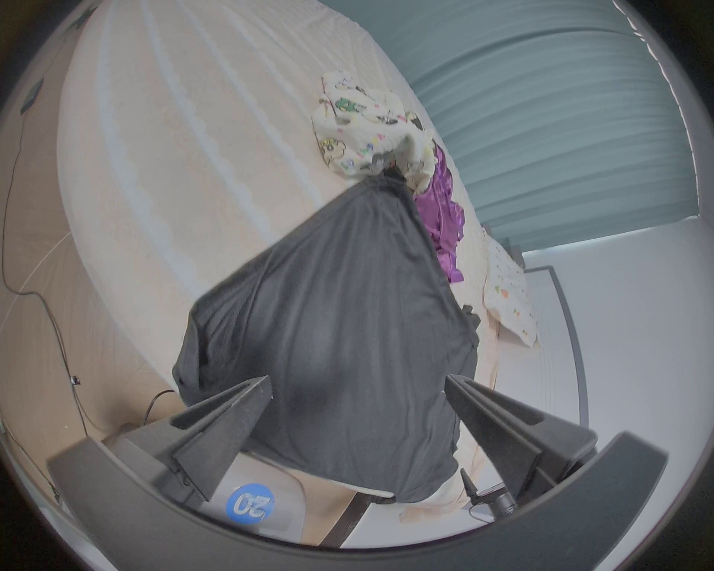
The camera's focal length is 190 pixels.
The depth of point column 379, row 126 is twenty centimetres.
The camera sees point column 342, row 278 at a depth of twenty-one centimetres.
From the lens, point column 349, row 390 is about nineteen centimetres away.
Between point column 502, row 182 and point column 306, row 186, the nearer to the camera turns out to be point column 306, row 186.
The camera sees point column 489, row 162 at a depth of one hundred fourteen centimetres.
